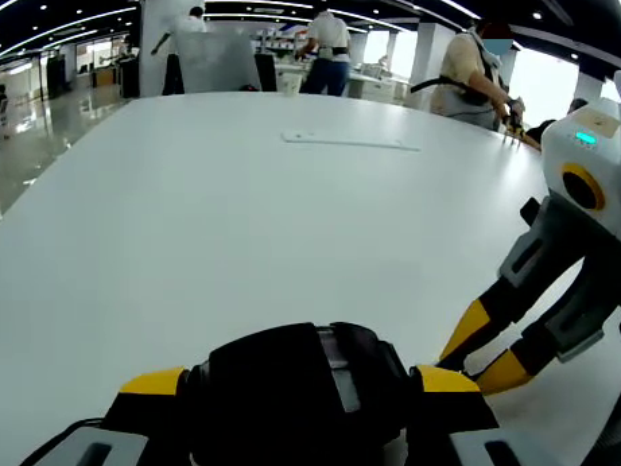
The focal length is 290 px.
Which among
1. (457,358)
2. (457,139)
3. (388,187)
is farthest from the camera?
(457,139)

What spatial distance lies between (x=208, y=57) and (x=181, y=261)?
115.1cm

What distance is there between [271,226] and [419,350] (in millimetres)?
180

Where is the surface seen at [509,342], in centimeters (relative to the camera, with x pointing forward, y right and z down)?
(19.0, 17.4, 9.4)

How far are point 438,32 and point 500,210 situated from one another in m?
5.994

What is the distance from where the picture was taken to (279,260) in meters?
0.245

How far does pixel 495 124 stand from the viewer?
1.298 m

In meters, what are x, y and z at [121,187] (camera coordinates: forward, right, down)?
(0.314, -0.248, -0.061)

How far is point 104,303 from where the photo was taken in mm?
175

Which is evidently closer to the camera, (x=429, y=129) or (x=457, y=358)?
(x=457, y=358)

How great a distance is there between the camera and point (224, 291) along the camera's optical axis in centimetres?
20.9

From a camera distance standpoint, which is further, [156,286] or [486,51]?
[486,51]

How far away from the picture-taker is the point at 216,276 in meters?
0.219

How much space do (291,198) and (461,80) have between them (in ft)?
4.504

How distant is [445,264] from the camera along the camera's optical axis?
27.0cm

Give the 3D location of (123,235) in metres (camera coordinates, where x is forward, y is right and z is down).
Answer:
(0.243, -0.188, 0.001)

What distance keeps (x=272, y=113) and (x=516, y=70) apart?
595.6 cm

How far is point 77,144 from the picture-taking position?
0.449 meters

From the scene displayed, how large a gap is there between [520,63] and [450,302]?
6.231 metres

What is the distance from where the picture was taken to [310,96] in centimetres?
103.0

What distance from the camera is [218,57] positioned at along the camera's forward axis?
104.6 centimetres

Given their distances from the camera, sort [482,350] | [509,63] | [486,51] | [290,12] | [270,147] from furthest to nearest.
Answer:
[290,12] → [509,63] → [486,51] → [270,147] → [482,350]
